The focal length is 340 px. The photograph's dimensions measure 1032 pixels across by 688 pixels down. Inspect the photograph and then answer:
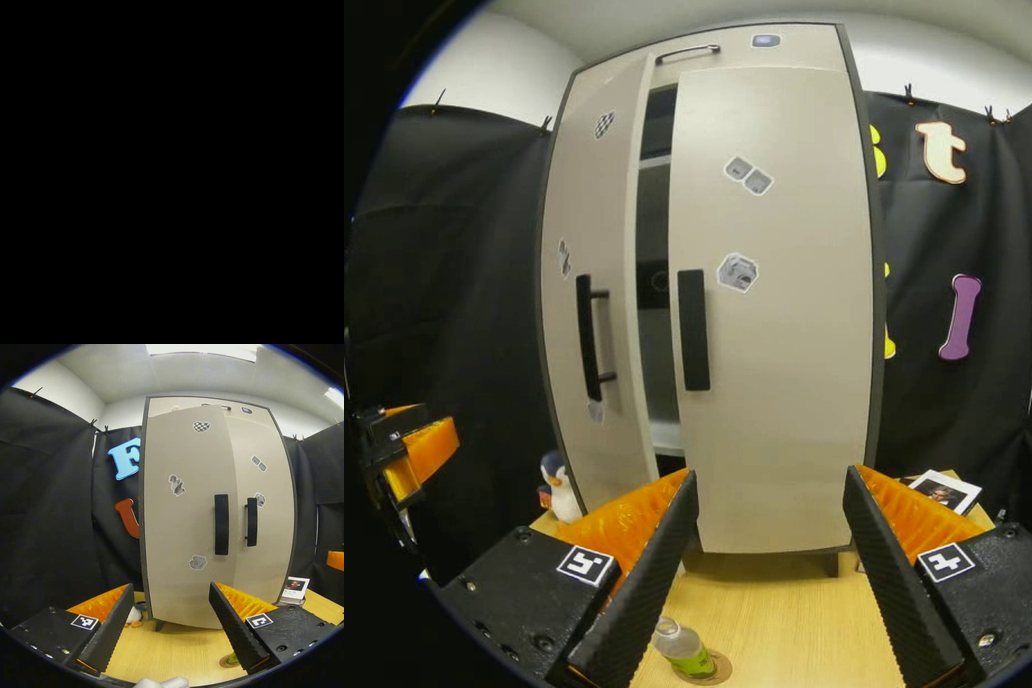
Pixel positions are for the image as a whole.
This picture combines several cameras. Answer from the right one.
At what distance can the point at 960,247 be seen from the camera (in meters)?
0.73

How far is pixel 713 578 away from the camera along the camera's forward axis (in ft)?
1.64

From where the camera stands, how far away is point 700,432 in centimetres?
44.3

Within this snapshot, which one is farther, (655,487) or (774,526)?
(774,526)

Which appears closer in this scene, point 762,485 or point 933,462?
point 762,485

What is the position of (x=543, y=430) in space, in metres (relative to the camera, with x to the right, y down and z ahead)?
(-0.525, 0.327, 1.061)

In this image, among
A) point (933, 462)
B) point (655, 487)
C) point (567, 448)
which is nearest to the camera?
point (655, 487)

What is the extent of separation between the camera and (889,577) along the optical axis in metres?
0.06

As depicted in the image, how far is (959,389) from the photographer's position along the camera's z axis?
79.1 cm

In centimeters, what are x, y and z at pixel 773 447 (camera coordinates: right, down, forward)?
(11.0, 15.8, 42.5)

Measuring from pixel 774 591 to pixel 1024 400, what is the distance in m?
1.08

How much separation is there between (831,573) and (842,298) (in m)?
0.57

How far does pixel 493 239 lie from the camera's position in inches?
38.36

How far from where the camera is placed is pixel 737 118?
368 mm

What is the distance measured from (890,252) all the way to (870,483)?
3.021ft

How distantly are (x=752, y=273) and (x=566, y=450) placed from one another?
1.493 feet

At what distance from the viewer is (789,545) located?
433 millimetres
